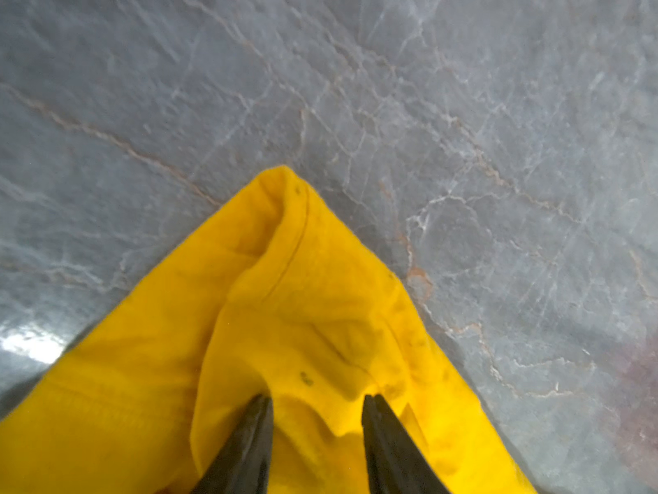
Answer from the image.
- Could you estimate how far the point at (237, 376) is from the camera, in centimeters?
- 8.0 centimeters
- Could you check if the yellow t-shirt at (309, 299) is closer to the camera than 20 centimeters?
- yep
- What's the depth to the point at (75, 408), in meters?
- 0.068 meters
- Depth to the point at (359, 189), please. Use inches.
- 3.6 inches
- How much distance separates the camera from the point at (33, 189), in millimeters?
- 59 millimeters
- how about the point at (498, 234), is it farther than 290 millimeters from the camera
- nope
